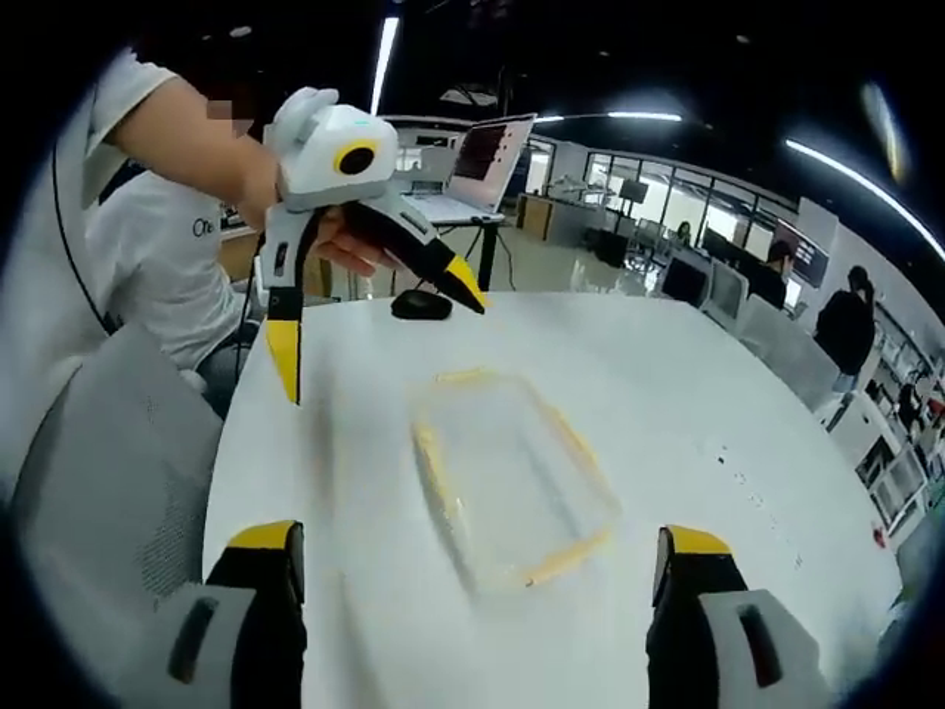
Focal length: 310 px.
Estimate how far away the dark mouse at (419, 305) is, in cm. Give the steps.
Real span: about 9.8 cm
Endpoints: (392, 305), (451, 305)
Span in pixels = 451 - 392 = 59 px
Distance from the camera = focal length * real span / span in pixels = 310 * 9.8 / 59 = 51.5 cm
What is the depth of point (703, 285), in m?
2.885
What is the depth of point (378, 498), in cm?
24.6
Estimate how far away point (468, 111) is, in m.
4.072
